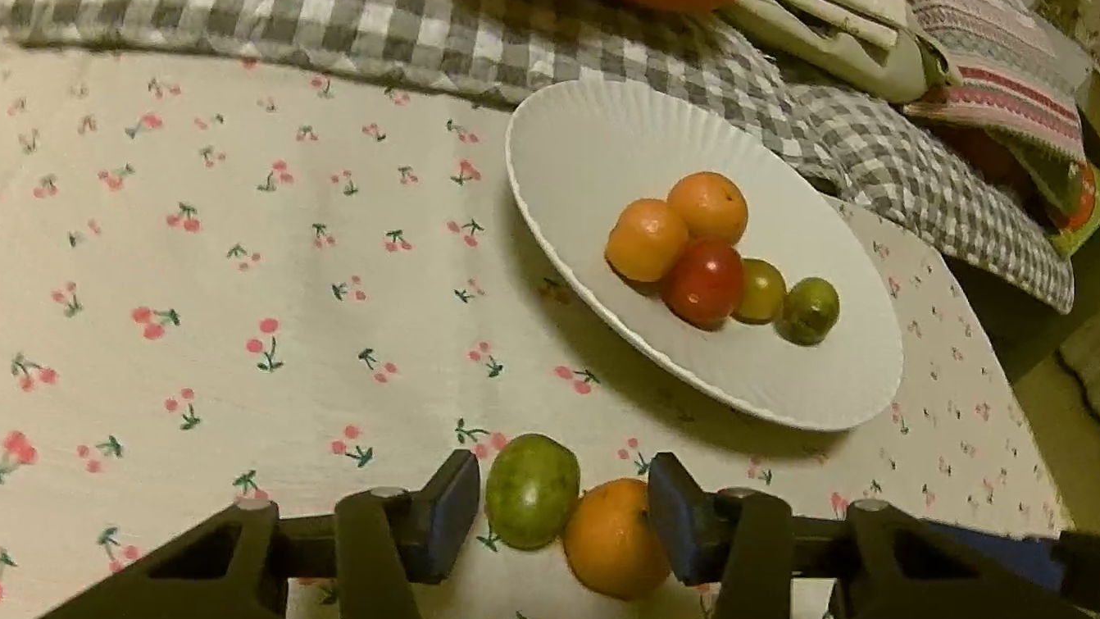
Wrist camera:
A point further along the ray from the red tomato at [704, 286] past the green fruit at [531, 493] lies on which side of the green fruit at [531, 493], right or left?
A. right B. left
B
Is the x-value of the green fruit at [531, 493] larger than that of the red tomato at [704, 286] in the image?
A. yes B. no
B
